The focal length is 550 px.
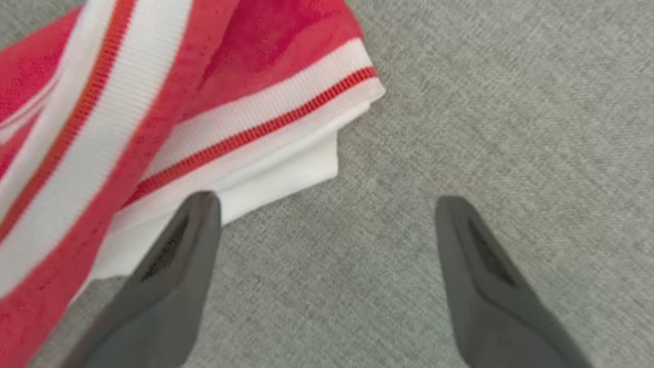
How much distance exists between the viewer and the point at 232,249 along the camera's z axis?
0.148 metres

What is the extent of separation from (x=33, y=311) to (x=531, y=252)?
4.93 inches

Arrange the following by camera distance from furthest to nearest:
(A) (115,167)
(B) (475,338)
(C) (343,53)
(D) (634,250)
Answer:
(D) (634,250), (C) (343,53), (A) (115,167), (B) (475,338)

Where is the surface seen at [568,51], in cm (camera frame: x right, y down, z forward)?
(6.5, -3.6, 14.7)

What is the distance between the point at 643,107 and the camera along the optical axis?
0.151 meters

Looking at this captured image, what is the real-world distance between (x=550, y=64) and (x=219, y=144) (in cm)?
9.1

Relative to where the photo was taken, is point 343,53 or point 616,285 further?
point 616,285

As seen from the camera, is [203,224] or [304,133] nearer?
[203,224]

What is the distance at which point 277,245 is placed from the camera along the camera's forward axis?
148 millimetres

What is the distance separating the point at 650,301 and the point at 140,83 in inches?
5.81

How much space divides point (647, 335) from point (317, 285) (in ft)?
0.312

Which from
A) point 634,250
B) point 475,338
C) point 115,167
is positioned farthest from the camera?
point 634,250

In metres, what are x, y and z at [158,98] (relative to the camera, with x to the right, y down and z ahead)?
(-0.034, -0.017, 0.108)

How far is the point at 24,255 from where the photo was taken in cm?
10.9

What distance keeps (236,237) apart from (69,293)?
0.044m

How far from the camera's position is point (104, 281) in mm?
142

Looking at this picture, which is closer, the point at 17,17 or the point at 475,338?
the point at 475,338

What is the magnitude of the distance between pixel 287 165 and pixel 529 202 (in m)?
0.067

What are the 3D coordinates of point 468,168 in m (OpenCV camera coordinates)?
(0.038, -0.004, 0.148)

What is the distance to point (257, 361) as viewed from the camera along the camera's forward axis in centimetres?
15.3

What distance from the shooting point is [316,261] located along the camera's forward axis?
14.9cm

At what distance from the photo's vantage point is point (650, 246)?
155mm

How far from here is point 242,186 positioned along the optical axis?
0.464 feet
